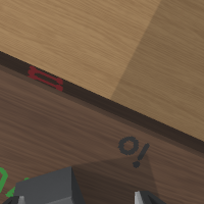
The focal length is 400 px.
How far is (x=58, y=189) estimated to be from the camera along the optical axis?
7.97 inches

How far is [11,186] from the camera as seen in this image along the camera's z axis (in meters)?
0.23

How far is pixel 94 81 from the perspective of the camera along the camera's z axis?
94.6cm

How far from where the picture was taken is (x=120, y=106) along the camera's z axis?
23.9 centimetres

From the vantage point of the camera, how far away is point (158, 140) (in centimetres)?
22.3

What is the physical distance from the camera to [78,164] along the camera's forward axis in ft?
0.73
